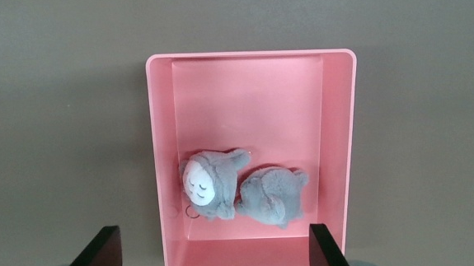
Should the pink bin at (280, 105) go down or up in the frame in order to reach the plush toy at (269, 193)?
Answer:
Down.
To come in line with the gripper, should the plush toy at (269, 193) be moved right or left in this photo?
Answer:
Left.
in the photo, which way should the gripper shift sideways to get out of the way of the pink bin at (280, 105)?
Answer:
Left.
